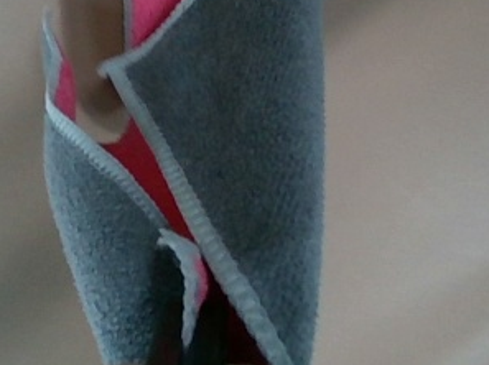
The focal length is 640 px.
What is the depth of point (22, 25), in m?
0.32
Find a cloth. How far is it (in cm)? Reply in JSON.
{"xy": [209, 180], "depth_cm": 18.7}
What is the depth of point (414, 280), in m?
0.43
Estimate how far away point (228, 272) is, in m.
0.16
